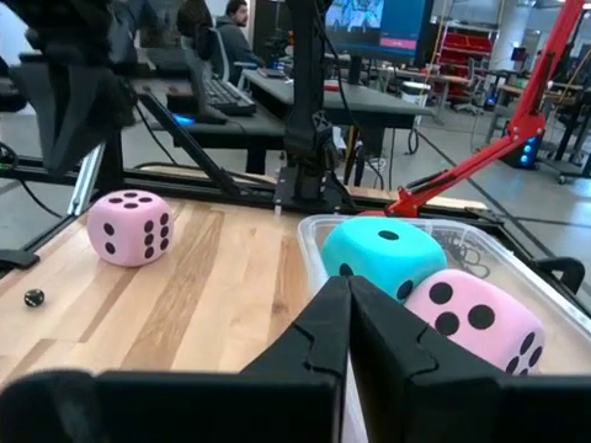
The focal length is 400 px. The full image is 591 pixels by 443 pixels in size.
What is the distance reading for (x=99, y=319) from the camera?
17.09 inches

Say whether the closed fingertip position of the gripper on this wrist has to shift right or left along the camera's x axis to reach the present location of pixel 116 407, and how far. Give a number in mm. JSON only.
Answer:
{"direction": "left", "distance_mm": 31}

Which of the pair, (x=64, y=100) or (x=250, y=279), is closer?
(x=64, y=100)

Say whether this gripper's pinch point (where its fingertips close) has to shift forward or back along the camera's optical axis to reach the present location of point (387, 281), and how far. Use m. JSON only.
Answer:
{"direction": "forward", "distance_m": 0.184}

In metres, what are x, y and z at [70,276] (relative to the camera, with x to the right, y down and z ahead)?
(-0.274, 0.067, 0.498)

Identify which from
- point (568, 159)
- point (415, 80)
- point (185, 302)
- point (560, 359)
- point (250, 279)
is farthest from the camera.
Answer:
point (415, 80)

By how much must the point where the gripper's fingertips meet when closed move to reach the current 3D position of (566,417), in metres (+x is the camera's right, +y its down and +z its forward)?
(0.010, -0.001, -0.074)

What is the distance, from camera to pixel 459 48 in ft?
16.71

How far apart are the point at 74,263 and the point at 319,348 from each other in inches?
21.20

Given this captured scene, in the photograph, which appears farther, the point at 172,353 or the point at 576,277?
the point at 576,277

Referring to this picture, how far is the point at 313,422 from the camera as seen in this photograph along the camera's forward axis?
3.6cm

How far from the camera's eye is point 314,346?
0.07 m

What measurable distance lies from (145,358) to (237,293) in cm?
13.9

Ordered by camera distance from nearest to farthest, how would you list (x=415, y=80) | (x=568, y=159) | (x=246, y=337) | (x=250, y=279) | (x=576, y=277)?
(x=246, y=337), (x=250, y=279), (x=576, y=277), (x=568, y=159), (x=415, y=80)

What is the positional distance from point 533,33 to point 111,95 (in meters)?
5.93

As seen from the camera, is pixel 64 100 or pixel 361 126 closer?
pixel 64 100

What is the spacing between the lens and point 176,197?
0.74 metres

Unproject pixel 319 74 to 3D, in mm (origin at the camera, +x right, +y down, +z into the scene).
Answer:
(39, -234, 636)

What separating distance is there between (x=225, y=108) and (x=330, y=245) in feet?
2.79

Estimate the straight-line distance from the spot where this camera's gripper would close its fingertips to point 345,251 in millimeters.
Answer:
209

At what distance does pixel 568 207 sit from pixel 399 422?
4.19 meters

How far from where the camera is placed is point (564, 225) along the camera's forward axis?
308.7cm

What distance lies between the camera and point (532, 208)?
334.8cm

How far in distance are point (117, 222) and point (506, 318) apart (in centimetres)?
43.2

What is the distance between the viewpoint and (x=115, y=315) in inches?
17.44

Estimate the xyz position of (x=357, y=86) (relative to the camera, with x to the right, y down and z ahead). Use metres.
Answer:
(0.233, -0.502, 1.486)

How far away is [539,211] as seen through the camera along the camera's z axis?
3.34 metres
